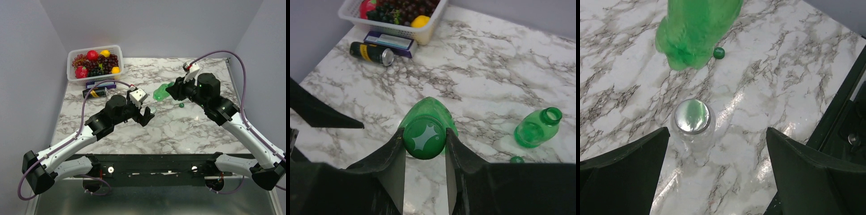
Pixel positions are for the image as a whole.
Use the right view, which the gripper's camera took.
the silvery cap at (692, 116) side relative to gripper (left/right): left
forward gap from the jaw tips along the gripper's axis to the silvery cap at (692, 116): 0.073 m
